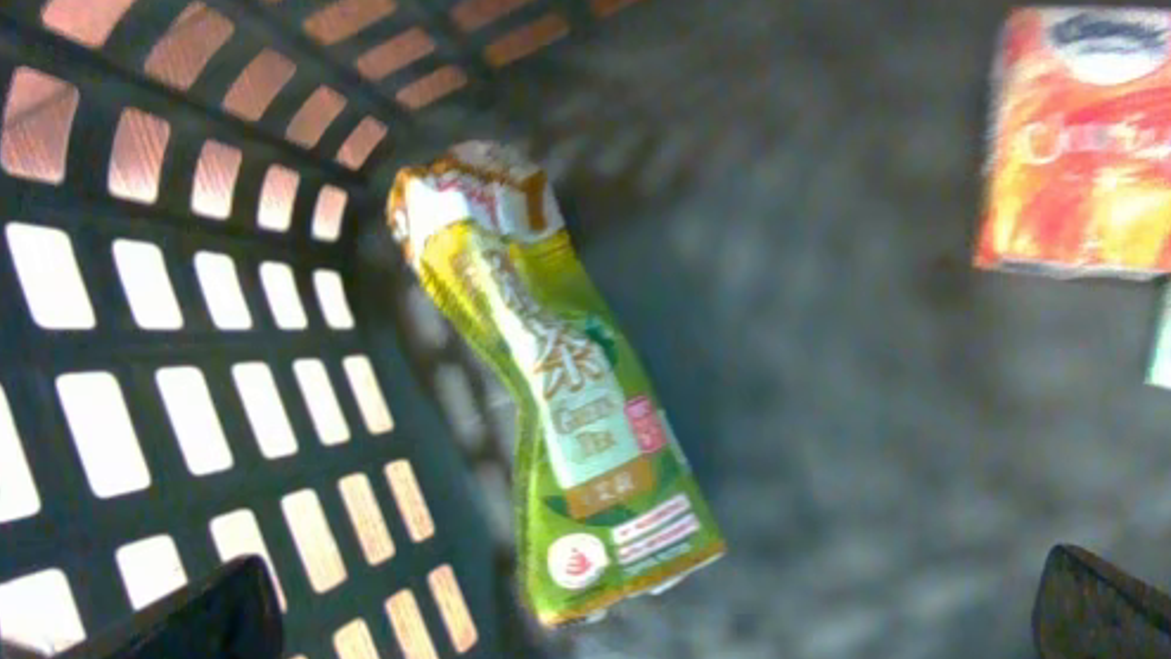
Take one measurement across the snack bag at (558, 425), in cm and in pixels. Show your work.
True span ≈ 12.6 cm
Opposite edges: (437, 162), (635, 593)
Apparent span = √((635 − 437)² + (593 − 162)²) = 474 px
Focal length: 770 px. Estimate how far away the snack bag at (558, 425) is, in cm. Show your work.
Distance = focal length × true span / apparent span = 770 × 12.6 / 474 = 20.5 cm
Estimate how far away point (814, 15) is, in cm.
24.9
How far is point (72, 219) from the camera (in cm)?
16.3
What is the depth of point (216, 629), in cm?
8.2
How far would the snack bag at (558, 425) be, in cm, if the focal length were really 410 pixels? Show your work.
Distance = focal length × true span / apparent span = 410 × 12.6 / 474 = 10.9 cm
